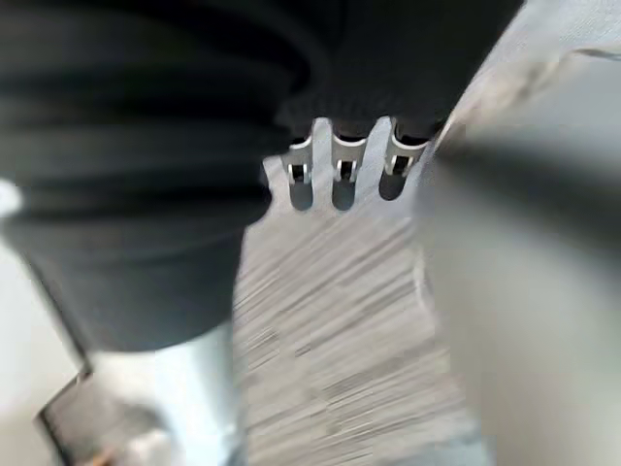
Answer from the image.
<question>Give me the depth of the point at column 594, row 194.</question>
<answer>12.3 centimetres</answer>
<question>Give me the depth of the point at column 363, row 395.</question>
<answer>67.9 centimetres</answer>
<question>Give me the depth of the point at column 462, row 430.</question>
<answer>60.8 centimetres</answer>
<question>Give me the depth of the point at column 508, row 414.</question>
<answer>13.9 centimetres</answer>
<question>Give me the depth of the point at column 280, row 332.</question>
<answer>74.8 centimetres</answer>
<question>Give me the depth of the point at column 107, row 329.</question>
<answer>7.6 centimetres</answer>
